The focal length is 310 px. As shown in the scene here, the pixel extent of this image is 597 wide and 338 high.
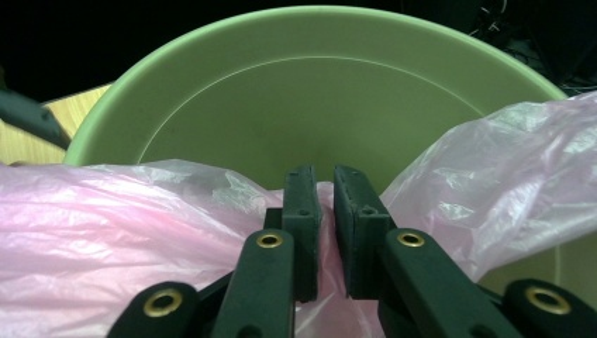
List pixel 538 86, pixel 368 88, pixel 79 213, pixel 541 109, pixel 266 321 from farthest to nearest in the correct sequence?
1. pixel 368 88
2. pixel 538 86
3. pixel 541 109
4. pixel 79 213
5. pixel 266 321

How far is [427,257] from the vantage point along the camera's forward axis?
60mm

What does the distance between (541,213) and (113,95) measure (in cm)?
16.9

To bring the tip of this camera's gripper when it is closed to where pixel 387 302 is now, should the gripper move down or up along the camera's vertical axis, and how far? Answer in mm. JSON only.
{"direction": "down", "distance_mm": 23}

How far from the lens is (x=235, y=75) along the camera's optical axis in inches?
7.60

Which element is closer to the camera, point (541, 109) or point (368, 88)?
point (541, 109)

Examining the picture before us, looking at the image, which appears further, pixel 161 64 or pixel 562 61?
pixel 562 61

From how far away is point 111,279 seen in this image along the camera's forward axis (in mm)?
84

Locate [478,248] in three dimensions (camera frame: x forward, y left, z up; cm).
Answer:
(9.0, -5.3, -2.4)

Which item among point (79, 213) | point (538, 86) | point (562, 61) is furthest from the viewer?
point (562, 61)

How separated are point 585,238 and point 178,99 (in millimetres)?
184

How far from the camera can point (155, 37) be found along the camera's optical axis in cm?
116.6

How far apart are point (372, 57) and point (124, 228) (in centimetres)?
17.7

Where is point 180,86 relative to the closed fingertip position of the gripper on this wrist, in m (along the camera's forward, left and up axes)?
(0.057, 0.074, 0.052)

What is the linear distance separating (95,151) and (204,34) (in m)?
0.087

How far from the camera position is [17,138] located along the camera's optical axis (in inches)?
14.88

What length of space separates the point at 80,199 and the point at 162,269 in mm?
33

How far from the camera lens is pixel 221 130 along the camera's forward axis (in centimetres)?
19.9

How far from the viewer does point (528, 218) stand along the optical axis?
0.310ft

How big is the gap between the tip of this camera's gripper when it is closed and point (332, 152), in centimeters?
12.9

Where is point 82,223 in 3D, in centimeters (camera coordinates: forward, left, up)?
(8.8, 6.3, -1.6)

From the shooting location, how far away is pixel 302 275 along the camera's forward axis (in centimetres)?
7.6

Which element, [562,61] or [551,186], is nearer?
[551,186]

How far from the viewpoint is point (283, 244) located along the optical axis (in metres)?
0.066

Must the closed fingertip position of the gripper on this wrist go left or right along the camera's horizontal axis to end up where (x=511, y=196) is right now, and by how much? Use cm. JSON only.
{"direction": "right", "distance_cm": 5.9}

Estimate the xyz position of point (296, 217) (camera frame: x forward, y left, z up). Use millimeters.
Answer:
(73, 0, -12)

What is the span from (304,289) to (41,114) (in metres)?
0.168
